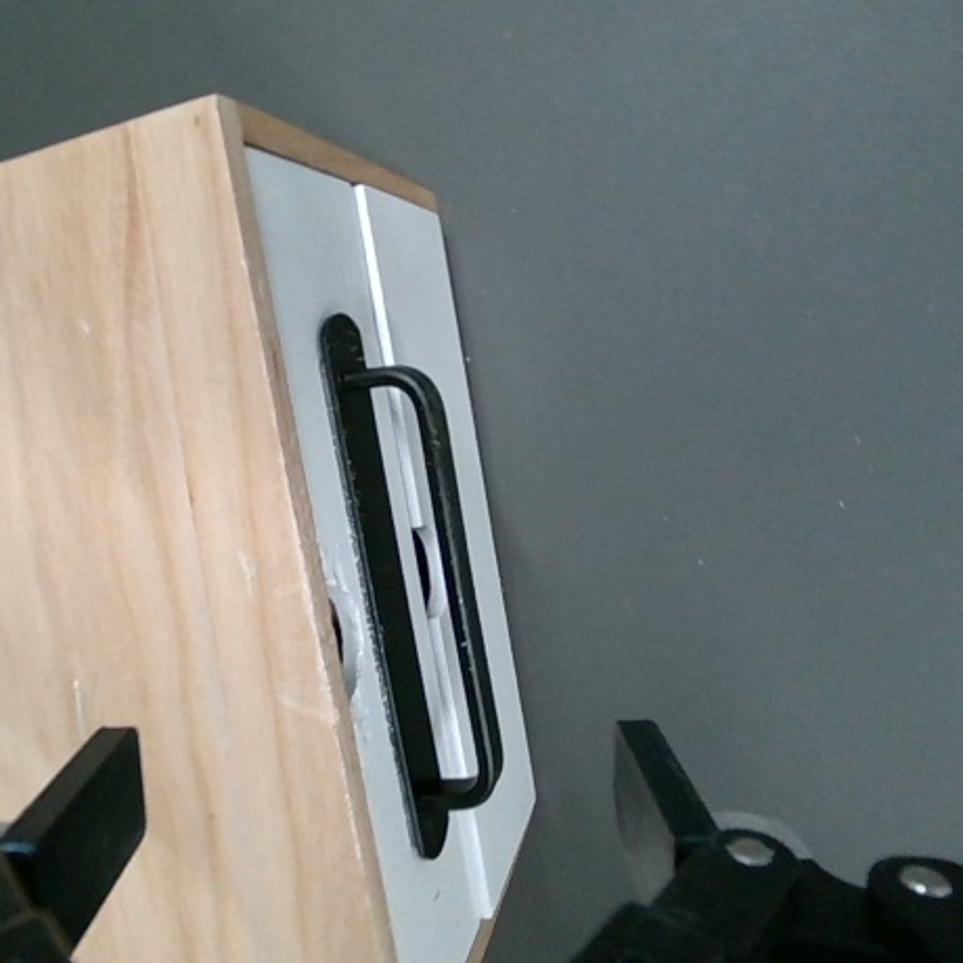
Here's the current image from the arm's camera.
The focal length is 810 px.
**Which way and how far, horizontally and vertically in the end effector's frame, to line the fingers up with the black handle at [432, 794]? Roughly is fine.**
0.01 meters right, 0.07 meters down

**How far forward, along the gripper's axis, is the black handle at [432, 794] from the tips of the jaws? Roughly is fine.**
0.13 meters

